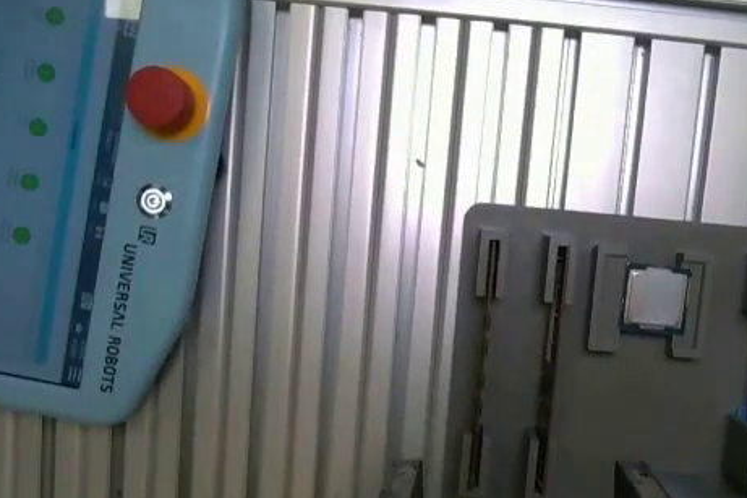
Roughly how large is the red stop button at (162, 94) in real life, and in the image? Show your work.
Physical size ≈ 3.0 cm
Endpoints: (145, 128), (174, 72)
Apparent size = sqrt((174 - 145)^2 + (128 - 72)^2) = 63 px
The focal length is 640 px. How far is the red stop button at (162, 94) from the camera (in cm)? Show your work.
Depth = focal length * physical size / apparent size = 640 * 3.0 / 63 = 30.5 cm
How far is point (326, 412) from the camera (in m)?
0.369
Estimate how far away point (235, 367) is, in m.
0.364
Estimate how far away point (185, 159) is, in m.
0.319
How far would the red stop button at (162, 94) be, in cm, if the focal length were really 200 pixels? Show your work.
Depth = focal length * physical size / apparent size = 200 * 3.0 / 63 = 9.5 cm
